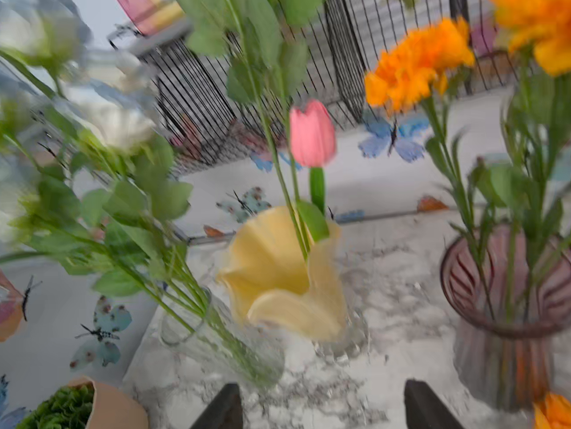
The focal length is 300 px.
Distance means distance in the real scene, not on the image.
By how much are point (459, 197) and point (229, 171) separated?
488mm

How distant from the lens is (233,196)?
683 millimetres

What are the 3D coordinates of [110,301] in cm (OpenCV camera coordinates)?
(-38.6, 18.4, 70.4)

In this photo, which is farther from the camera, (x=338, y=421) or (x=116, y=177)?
(x=338, y=421)

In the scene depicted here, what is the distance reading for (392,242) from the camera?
0.530 m

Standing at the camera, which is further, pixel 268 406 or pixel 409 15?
pixel 268 406

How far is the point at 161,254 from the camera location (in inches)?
12.72

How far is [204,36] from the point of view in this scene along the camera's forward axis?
30.7 centimetres

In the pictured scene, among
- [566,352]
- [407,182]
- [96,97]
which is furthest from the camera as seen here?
[407,182]

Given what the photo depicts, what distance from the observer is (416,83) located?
0.190 metres

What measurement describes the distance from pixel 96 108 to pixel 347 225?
462 millimetres

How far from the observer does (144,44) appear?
17.92 inches

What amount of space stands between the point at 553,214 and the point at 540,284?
60 millimetres

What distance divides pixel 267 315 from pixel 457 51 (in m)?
0.251

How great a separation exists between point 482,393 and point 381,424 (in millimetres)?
132

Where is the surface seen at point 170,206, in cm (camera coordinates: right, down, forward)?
(-12.1, -0.6, 33.7)

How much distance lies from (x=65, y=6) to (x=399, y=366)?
0.525 meters

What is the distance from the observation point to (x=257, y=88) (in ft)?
0.966

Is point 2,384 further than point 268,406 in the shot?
Yes

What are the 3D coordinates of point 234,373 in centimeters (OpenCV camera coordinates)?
(-7.0, 21.0, 41.9)

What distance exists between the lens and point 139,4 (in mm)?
444

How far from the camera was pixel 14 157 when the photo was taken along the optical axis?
11.88 inches

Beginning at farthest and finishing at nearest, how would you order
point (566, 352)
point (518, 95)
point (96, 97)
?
point (566, 352) > point (96, 97) > point (518, 95)
